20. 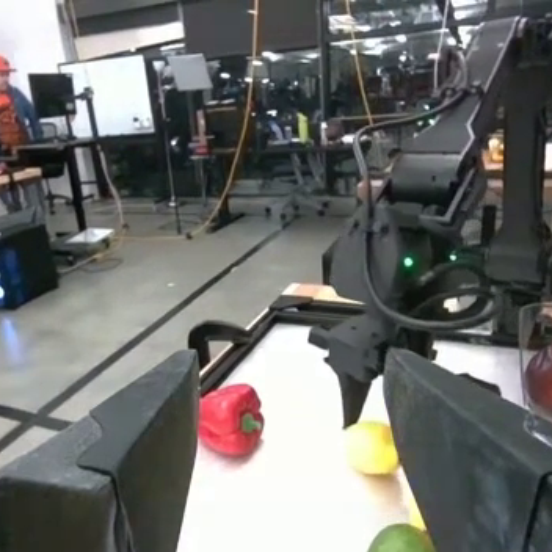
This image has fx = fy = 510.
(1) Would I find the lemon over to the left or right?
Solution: right
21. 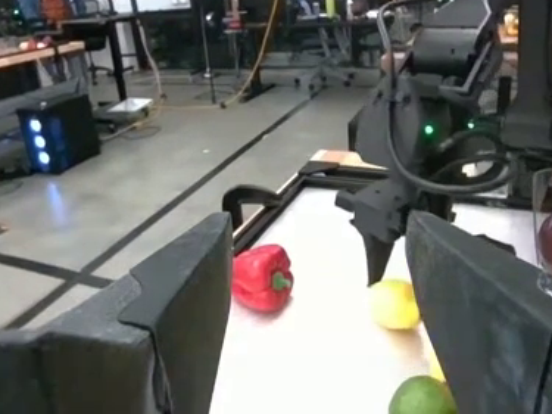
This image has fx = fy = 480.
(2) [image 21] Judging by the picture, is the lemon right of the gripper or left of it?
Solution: right
